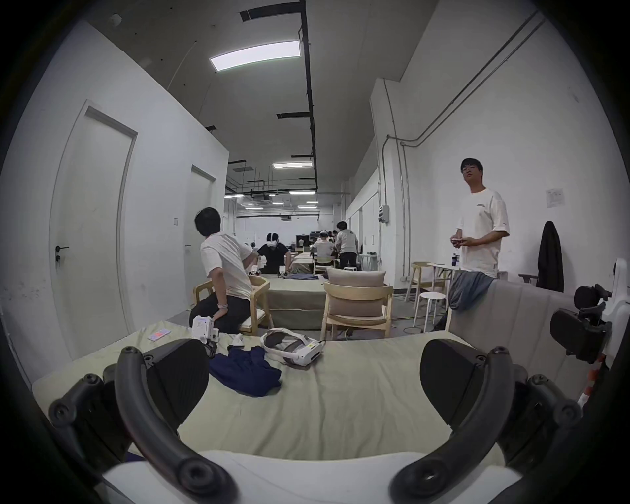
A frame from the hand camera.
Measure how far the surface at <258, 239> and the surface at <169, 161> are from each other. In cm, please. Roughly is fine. approx. 620 centimeters
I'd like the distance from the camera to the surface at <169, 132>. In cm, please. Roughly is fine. approx. 167 centimeters
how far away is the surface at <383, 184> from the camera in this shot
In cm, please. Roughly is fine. approx. 406 centimeters
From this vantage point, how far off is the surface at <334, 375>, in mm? approx. 653 millimeters
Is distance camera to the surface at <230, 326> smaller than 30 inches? no
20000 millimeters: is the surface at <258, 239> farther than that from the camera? no
